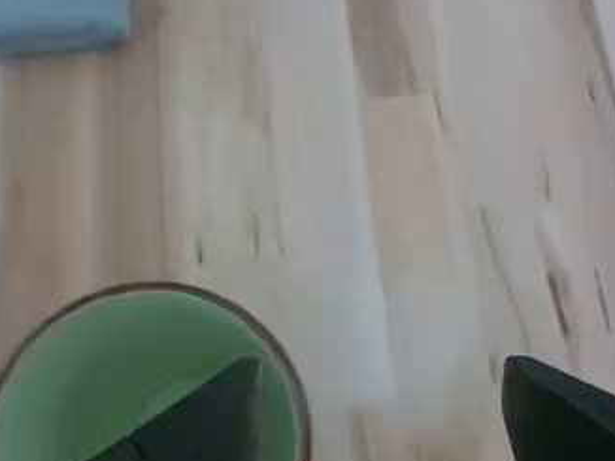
Is the separation between the green mug and the tool tip below 140 mm?
yes
